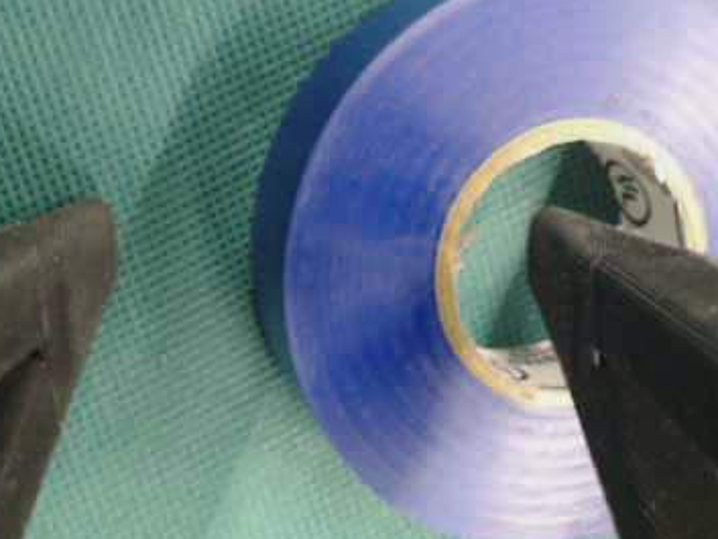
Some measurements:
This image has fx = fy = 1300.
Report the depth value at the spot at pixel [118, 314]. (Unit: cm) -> 16.3 centimetres
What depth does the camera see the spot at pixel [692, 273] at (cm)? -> 12.9 centimetres
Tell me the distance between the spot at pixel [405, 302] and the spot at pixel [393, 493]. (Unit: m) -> 0.025 metres
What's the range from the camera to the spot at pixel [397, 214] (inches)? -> 5.8 inches
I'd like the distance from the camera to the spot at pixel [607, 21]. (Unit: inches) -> 5.8 inches
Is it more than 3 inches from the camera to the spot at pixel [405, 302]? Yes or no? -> yes
